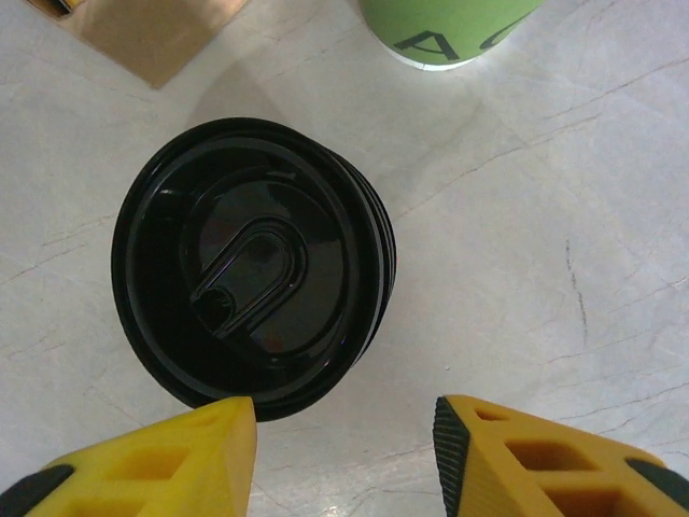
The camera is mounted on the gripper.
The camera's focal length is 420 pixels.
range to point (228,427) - 3.0 in
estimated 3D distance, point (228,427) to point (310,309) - 2.6 in
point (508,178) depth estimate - 6.8 in
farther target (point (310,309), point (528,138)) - Point (528,138)
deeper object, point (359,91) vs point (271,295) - Point (359,91)
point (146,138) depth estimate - 7.1 in
